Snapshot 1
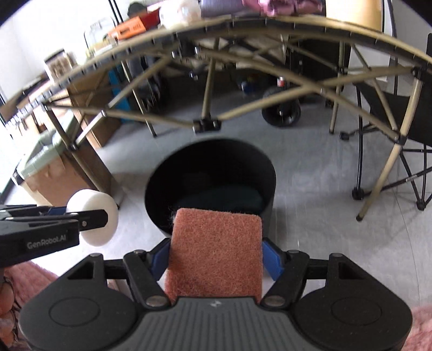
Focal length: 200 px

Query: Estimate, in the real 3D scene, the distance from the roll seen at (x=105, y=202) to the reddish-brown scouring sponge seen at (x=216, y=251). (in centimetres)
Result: Around 13.9 centimetres.
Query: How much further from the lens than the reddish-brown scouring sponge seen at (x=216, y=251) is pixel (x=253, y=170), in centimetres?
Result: Around 26.5 centimetres.
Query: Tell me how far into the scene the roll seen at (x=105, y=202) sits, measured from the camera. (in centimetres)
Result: Around 19.2 centimetres.
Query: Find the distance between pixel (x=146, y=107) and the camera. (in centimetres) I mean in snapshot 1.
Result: Around 86.8 centimetres.
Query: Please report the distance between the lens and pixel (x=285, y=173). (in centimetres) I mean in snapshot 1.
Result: Around 65.5 centimetres.
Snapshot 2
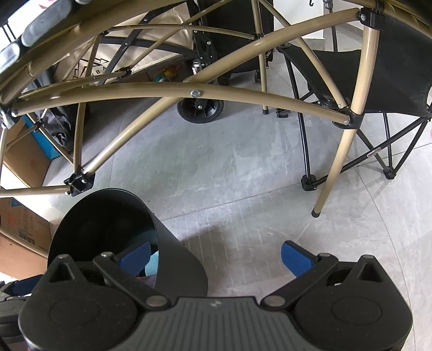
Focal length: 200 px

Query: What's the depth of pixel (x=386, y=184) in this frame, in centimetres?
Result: Around 45.9 centimetres.
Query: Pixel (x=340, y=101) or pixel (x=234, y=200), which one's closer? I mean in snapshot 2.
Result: Pixel (x=340, y=101).
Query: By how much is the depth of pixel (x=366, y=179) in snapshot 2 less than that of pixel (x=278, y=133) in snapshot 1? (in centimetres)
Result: 32.2 centimetres.
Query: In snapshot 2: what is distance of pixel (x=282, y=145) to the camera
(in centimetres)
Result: Around 61.2 centimetres.
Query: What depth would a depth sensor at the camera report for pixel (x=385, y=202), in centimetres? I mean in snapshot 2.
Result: Around 42.9 centimetres.
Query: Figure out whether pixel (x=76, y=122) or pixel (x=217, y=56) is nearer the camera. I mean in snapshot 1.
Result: Pixel (x=217, y=56).
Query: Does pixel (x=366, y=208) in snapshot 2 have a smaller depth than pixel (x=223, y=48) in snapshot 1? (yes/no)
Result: Yes.
